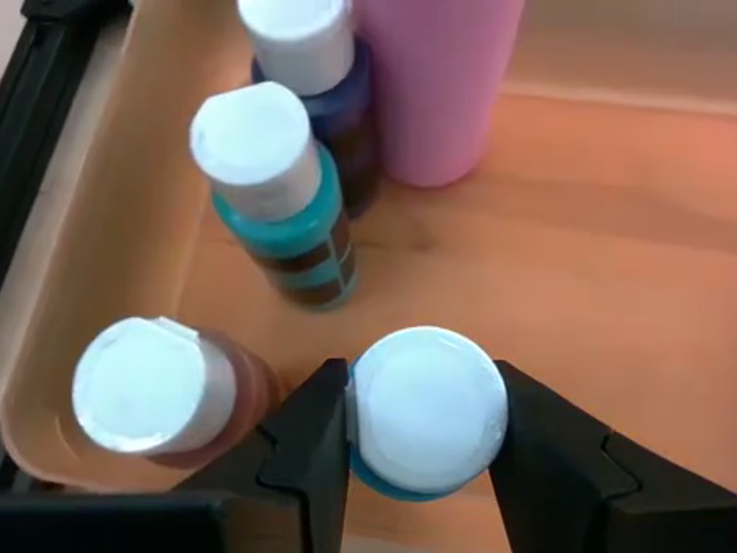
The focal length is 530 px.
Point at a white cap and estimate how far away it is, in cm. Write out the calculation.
Position in the image: (154, 382)
Opposite edges: (72, 386), (235, 386)
Size in pixels = 235 − 72 = 163 px
Physical size ≈ 3.1 cm
Depth = focal length × physical size ÷ size in pixels = 530 × 3.1 ÷ 163 = 10.1 cm
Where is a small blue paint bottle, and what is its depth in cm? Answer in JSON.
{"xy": [267, 166], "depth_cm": 11.7}
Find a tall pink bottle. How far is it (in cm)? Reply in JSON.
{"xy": [443, 40], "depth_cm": 13.9}
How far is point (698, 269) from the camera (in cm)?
20.4
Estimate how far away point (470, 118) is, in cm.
18.3
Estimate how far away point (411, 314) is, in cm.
20.7
